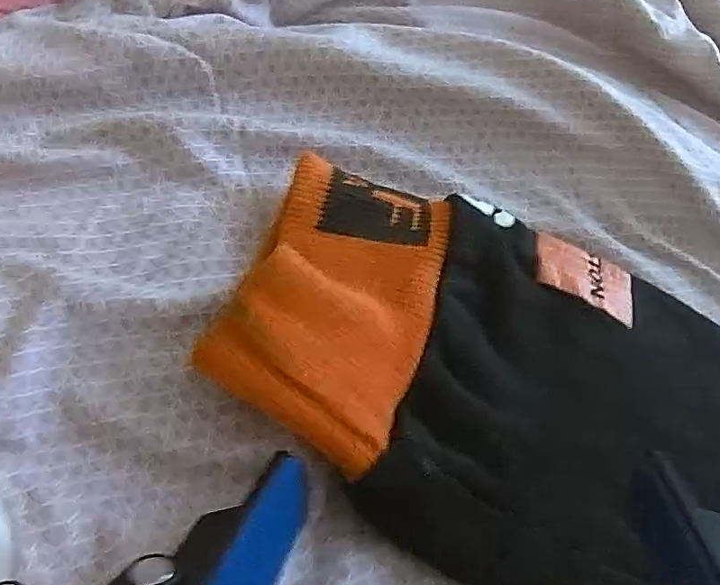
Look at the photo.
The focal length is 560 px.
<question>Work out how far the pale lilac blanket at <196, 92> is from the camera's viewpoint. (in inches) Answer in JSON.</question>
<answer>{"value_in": 6.7}</answer>
